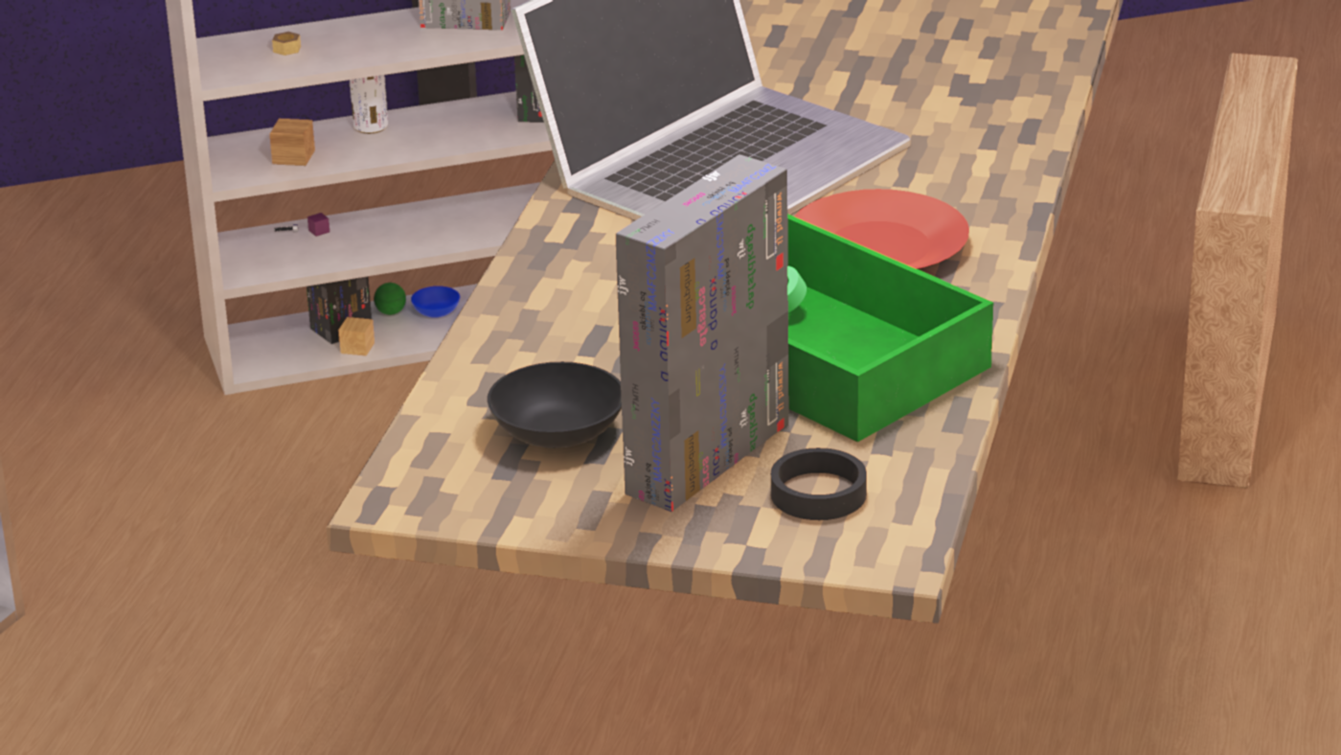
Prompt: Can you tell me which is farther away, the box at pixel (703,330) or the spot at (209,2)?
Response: The spot at (209,2).

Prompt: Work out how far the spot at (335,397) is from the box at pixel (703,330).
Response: About 199 cm.

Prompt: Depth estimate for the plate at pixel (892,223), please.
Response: About 338 cm.

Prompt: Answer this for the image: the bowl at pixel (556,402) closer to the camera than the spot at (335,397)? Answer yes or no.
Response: Yes.

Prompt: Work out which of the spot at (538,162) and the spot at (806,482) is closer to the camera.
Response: The spot at (806,482).

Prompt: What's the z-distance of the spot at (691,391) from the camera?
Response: About 286 cm.

